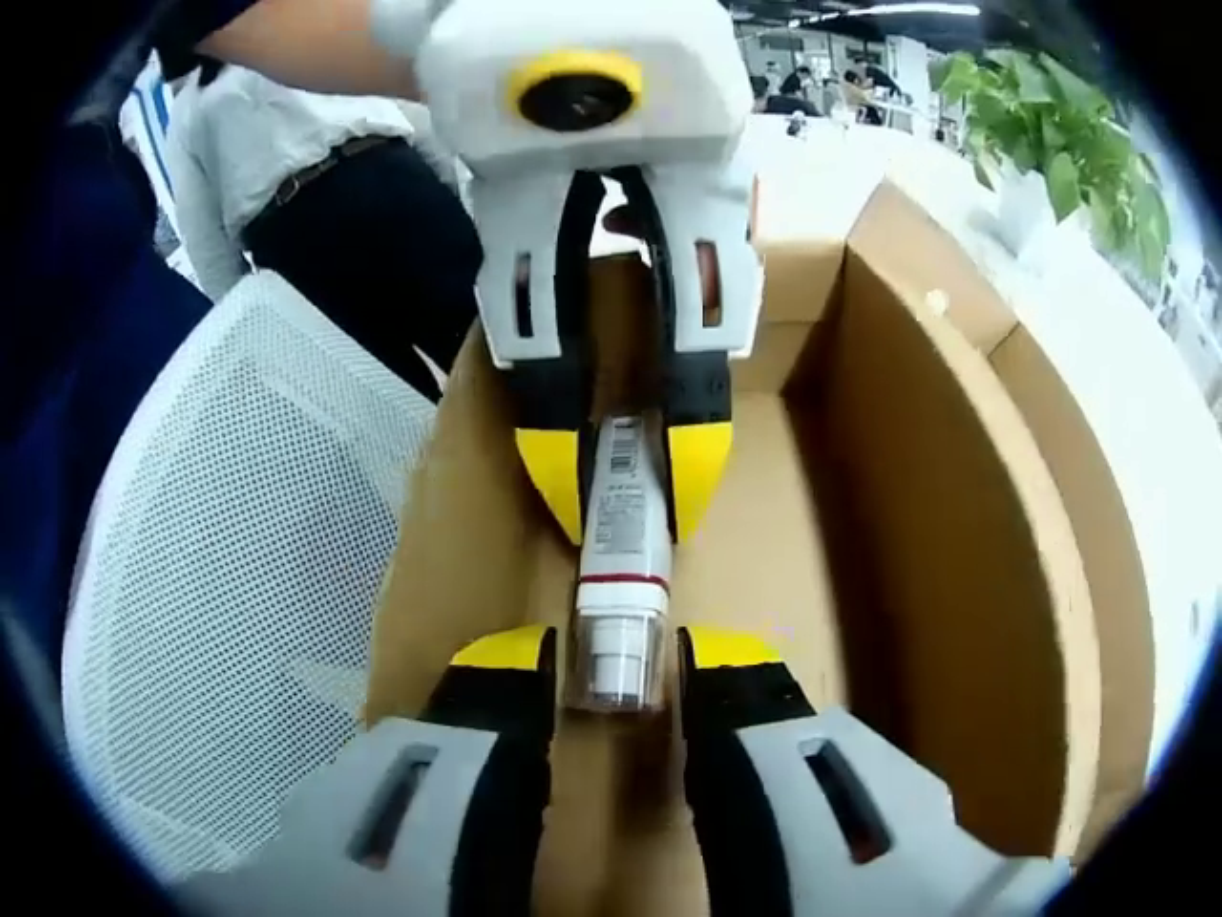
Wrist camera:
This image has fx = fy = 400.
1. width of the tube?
2.9 centimeters
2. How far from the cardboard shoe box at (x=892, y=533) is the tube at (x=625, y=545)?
9.9 centimeters
